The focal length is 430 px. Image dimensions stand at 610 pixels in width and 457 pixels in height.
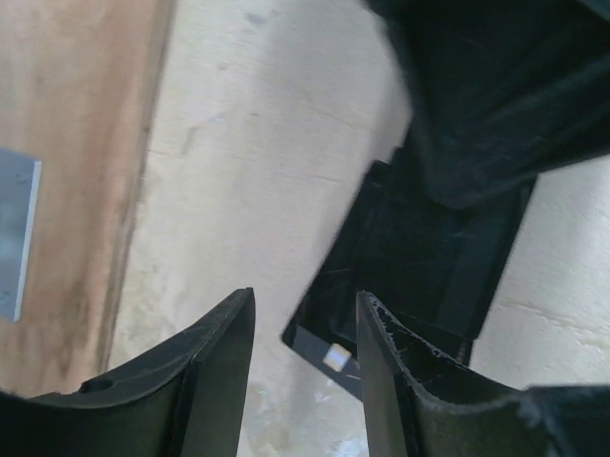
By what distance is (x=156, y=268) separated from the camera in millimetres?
241

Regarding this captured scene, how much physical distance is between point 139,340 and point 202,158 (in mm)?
111

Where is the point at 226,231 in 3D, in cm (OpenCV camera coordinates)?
(-4.0, 0.2, 22.2)

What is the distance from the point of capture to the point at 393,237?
0.177 metres

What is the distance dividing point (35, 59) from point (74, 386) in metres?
0.190

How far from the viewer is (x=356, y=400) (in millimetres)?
200

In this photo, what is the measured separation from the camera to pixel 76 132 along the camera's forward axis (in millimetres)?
242

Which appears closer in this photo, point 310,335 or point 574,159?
point 574,159

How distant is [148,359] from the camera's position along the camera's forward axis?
88 mm

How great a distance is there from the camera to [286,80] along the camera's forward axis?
206mm

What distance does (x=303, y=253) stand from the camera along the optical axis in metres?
0.206

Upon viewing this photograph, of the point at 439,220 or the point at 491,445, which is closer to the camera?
the point at 491,445

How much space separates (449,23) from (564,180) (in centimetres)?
11.1

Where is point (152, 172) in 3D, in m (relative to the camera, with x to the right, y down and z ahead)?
(-0.084, -0.031, 0.239)

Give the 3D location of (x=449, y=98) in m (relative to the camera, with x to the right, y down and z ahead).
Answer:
(0.033, -0.030, 0.097)

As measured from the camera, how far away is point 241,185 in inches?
8.57

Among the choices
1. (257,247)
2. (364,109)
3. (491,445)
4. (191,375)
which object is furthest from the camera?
(257,247)

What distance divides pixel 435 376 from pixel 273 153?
153mm

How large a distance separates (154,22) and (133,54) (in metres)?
0.020

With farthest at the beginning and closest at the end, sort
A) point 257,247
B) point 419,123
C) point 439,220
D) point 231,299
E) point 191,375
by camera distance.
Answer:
point 257,247 > point 439,220 > point 231,299 > point 419,123 > point 191,375

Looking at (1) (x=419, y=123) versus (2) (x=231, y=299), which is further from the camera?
(2) (x=231, y=299)

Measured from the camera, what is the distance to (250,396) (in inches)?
8.73

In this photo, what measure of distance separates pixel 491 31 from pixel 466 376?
0.065 m
